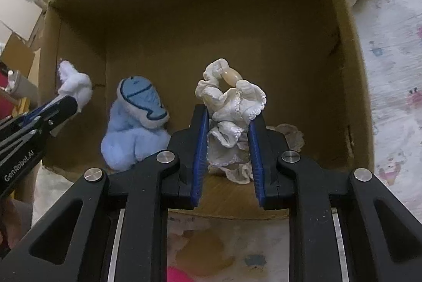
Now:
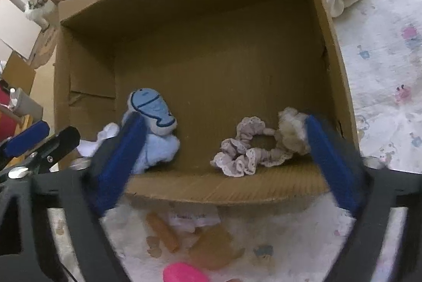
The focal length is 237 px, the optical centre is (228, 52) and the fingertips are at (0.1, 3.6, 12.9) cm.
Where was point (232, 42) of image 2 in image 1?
[234, 30]
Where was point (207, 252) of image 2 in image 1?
[195, 257]
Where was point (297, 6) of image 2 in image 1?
out of view
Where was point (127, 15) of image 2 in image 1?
out of view
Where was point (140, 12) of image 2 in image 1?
out of view
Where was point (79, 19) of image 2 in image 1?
[68, 0]
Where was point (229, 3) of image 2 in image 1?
out of view
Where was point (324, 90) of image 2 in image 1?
[332, 89]
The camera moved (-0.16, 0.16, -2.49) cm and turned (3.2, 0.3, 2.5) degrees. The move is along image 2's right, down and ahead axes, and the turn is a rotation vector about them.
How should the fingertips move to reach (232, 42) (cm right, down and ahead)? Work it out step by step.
Match in image 1: (234, 30)
Lens distortion: small
Without the rotation = (234, 30) rotated by (-3.2, -0.3, -2.5) degrees = (232, 43)
Shift in y = 43 - 42 = 1 px, too small to triangulate
Depth by eye ~ 26.2 cm
Right of the camera = (x - centre x) * depth / focal length = (232 - 228) * 26.2 / 237 = 0.4 cm
Down from the camera = (y - centre y) * depth / focal length = (42 - 52) * 26.2 / 237 = -1.1 cm
Offset = (right, down, depth) - fingertips = (0.4, -1.1, 26.2) - (0.1, 3.6, 12.9) = (0.3, -4.7, 13.3) cm
Would the fingertips close on that exact spot? no
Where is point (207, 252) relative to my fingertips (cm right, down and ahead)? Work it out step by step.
Match in image 1: (195, 257)
Lens distortion: too large to triangulate
Depth by eye ~ 16.3 cm
Right of the camera ~ -2.0 cm
Down from the camera ~ 18.6 cm
Offset = (right, down, depth) - fingertips = (-2.0, 18.6, 16.3) - (0.1, 3.6, 12.9) = (-2.1, 15.0, 3.4) cm
Would the fingertips close on that exact spot? no
